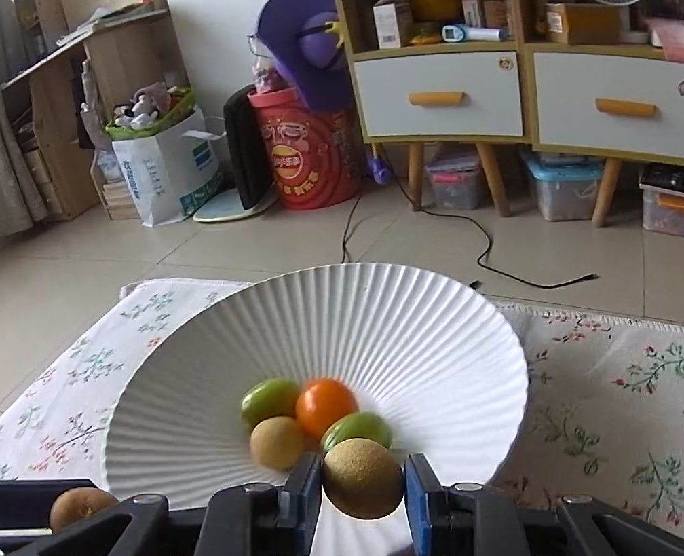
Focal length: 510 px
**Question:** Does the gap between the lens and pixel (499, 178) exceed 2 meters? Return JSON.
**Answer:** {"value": false}

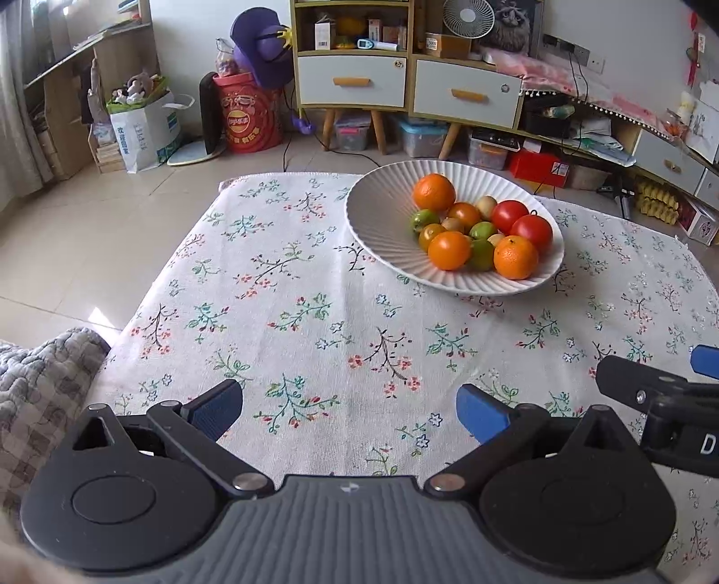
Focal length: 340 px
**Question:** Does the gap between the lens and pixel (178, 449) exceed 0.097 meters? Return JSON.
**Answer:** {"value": false}

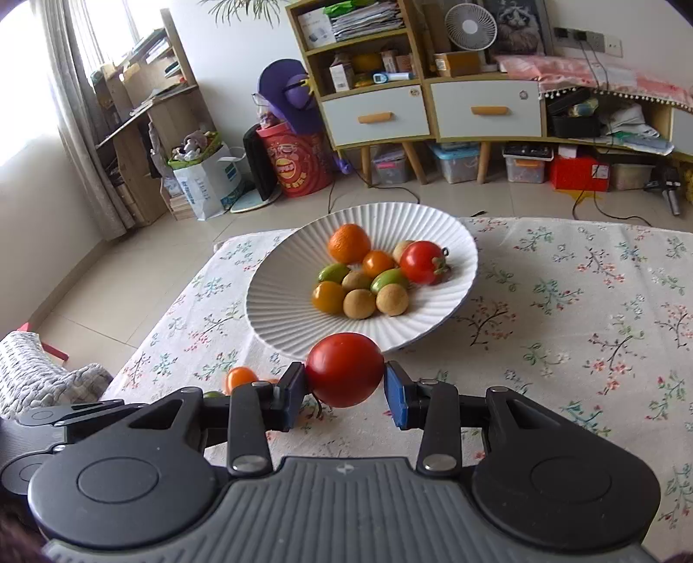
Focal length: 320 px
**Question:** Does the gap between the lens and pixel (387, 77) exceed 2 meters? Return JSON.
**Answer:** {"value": false}

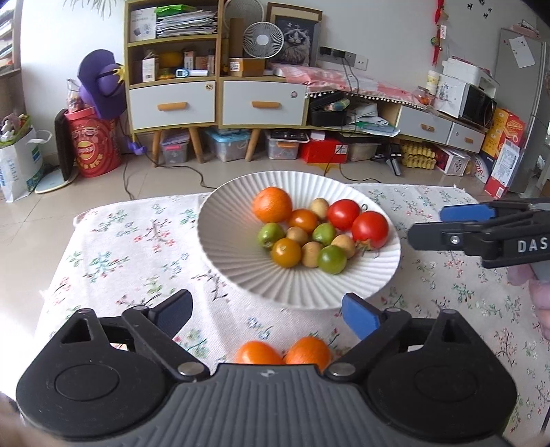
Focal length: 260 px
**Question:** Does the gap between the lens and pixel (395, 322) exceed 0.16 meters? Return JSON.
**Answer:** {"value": false}

